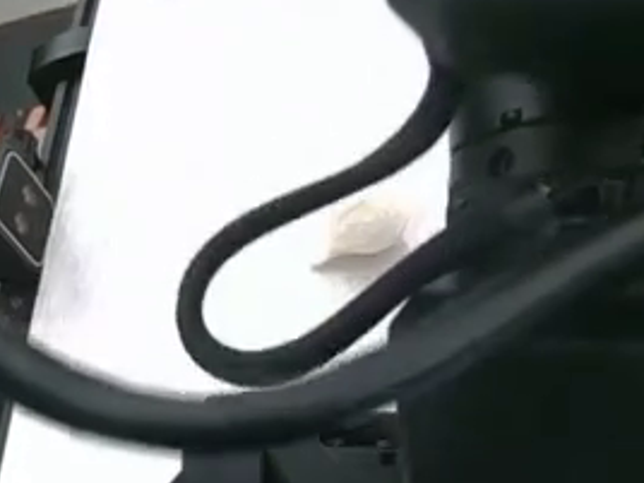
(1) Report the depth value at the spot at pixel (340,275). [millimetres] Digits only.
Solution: 323
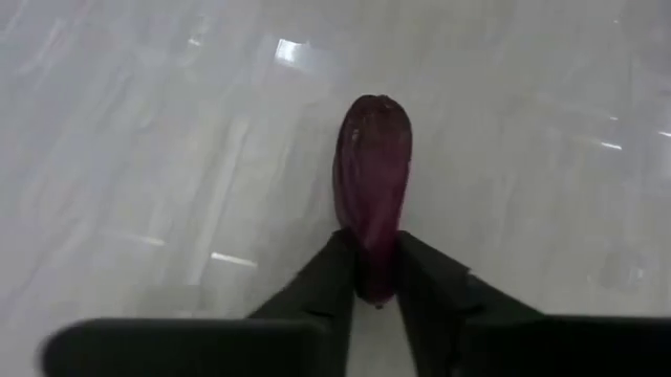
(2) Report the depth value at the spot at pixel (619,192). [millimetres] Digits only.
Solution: 121
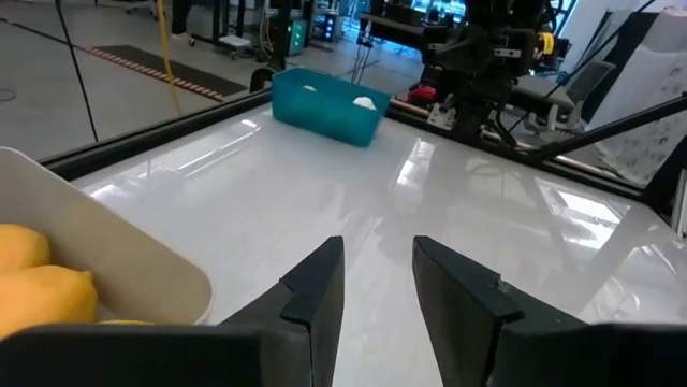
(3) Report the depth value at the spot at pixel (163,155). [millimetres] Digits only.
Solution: 403
